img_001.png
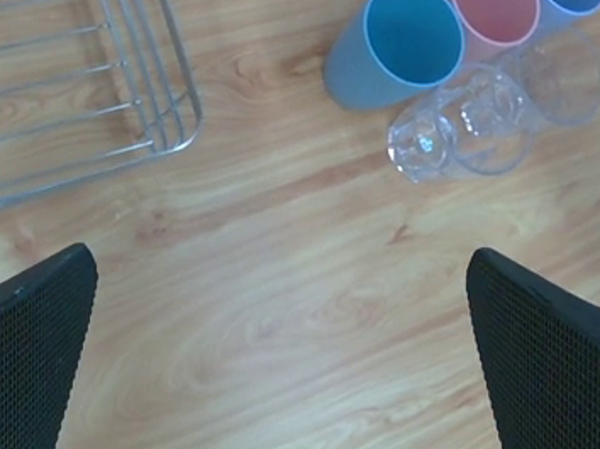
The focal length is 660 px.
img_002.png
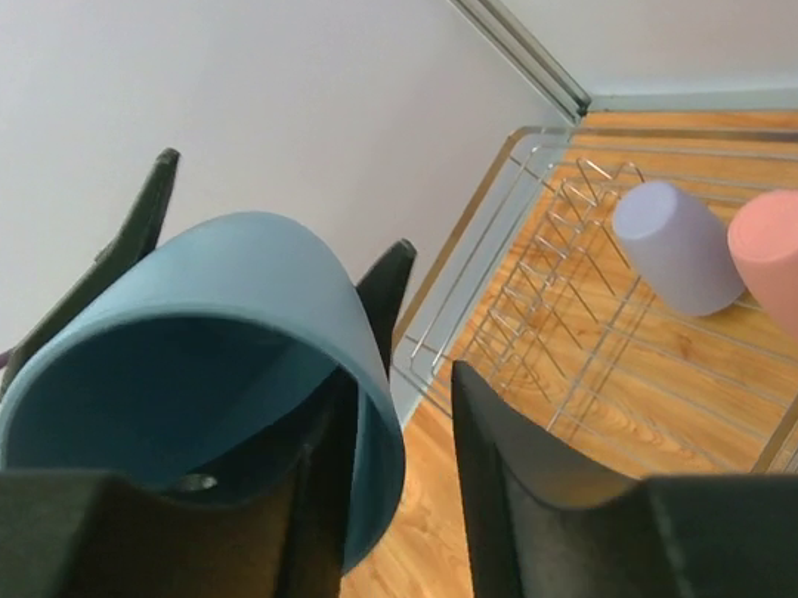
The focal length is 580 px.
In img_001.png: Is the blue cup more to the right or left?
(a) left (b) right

b

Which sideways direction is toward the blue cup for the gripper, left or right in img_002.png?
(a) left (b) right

a

